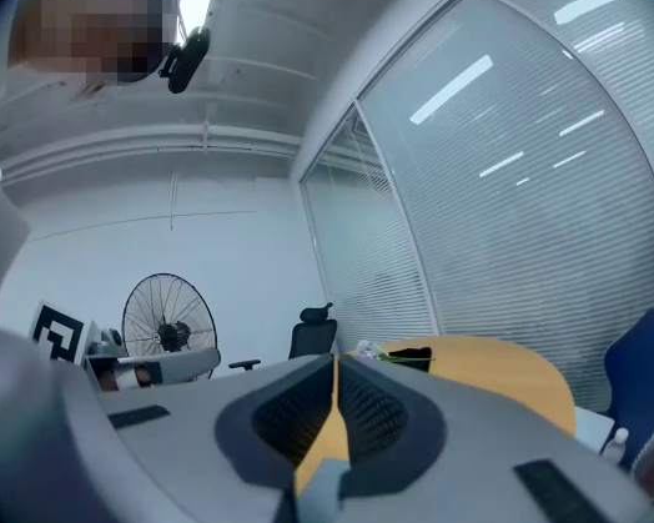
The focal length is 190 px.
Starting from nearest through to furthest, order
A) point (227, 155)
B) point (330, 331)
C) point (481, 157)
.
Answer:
point (481, 157)
point (330, 331)
point (227, 155)

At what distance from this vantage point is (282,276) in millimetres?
1889

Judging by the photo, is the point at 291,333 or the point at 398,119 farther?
the point at 291,333

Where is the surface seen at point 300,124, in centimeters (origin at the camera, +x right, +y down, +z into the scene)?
(-33.8, -163.5, 193.1)

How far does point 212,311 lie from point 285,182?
1694 millimetres

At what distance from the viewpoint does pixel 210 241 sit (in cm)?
171.2

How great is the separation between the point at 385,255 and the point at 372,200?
14.88 inches

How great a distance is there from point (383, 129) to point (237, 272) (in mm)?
1712

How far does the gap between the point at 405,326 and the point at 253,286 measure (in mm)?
1386

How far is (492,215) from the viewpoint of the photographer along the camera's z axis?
60.0 centimetres

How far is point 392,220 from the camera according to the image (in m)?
1.065

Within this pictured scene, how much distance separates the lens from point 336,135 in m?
1.443

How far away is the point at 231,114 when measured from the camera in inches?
75.46

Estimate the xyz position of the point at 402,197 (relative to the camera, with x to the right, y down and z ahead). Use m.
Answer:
(0.428, -0.365, 0.985)

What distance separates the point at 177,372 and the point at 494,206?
0.995 m

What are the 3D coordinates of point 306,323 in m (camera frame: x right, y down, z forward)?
(-0.183, 0.547, 1.593)

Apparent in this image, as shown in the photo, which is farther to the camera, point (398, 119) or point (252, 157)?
point (252, 157)

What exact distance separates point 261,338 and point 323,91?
2.468 meters

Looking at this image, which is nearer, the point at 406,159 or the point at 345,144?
the point at 406,159

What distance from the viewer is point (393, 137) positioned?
961 millimetres

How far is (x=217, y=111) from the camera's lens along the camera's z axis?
183.2 centimetres

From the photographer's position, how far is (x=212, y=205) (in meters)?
1.816

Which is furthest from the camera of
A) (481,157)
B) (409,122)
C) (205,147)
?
(205,147)
